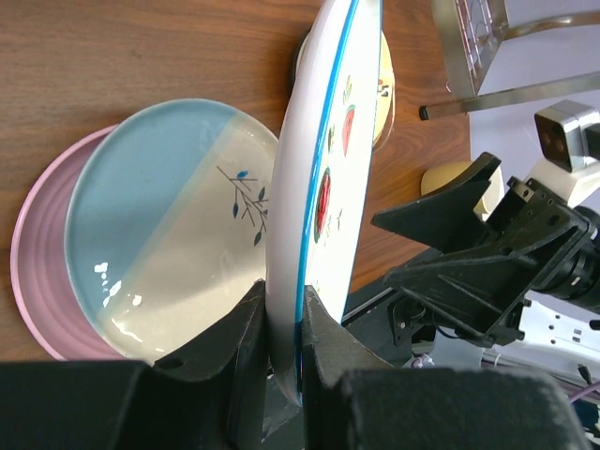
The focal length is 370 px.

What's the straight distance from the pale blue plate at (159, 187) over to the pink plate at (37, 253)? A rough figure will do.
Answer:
84 mm
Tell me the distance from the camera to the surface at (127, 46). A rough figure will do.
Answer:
271 mm
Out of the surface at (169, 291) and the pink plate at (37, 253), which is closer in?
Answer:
the pink plate at (37, 253)
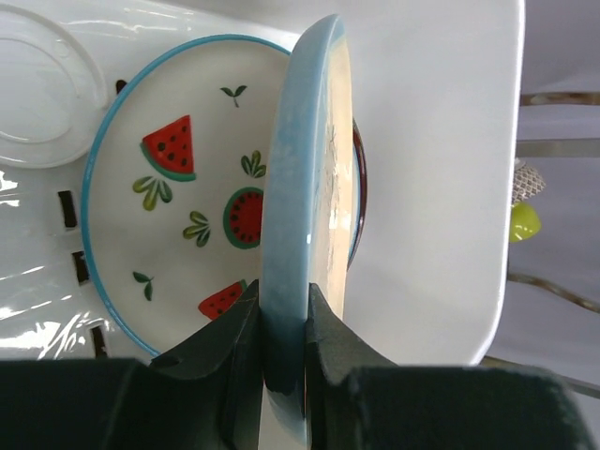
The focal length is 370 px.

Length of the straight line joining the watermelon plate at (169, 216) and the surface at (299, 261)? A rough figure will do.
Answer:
130 mm
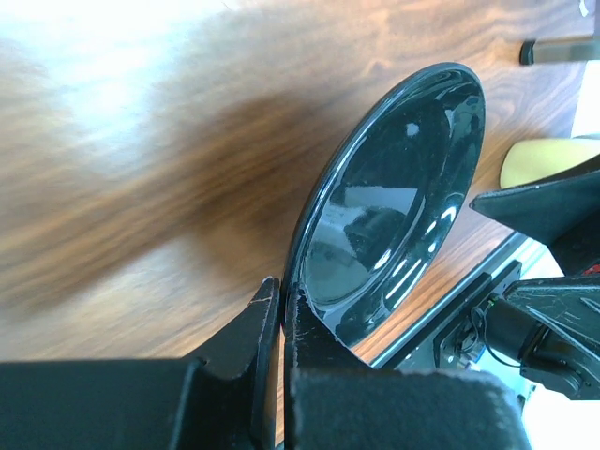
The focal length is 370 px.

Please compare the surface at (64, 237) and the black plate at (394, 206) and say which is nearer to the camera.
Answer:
the surface at (64, 237)
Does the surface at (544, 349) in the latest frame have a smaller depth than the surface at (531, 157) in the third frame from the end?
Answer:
yes
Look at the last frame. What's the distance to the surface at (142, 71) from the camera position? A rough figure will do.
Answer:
147 mm
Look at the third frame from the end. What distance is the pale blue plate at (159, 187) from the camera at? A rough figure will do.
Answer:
257 mm
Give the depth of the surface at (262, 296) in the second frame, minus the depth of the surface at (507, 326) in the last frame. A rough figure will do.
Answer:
-325 mm
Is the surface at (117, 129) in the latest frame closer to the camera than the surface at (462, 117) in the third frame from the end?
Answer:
yes
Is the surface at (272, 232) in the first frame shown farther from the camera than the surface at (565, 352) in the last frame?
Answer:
no
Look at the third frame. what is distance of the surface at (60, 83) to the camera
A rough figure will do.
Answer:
131 mm
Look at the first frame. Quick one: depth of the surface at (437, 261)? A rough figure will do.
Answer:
252 mm
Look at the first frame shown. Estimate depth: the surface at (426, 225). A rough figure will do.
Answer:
343 mm
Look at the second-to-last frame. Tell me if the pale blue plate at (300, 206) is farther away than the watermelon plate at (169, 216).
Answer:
no
